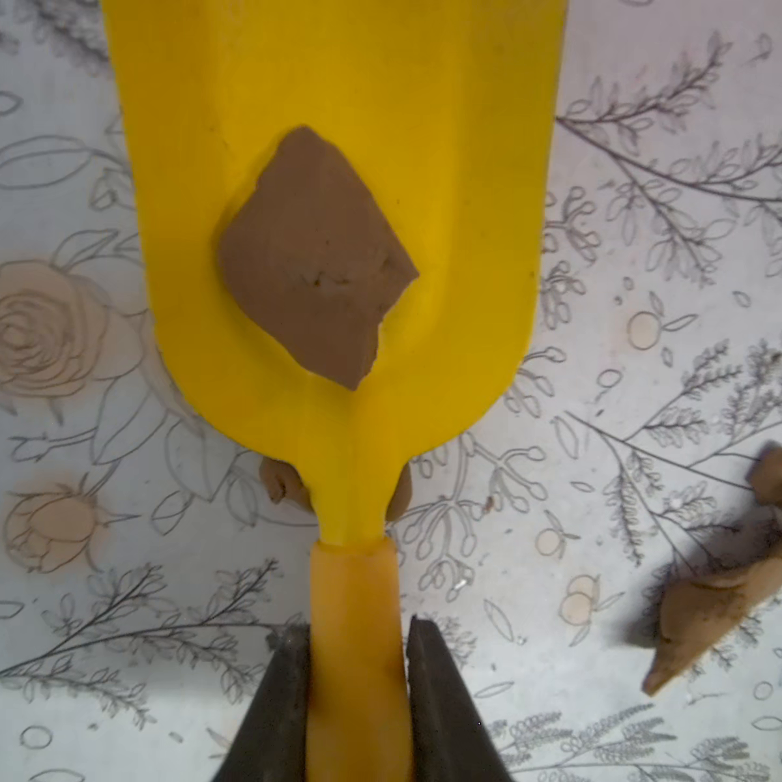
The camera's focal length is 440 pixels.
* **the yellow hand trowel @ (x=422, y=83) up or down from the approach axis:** Up.
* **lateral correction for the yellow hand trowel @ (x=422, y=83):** Right.
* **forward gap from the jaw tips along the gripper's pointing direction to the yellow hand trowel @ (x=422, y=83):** 3.5 cm.
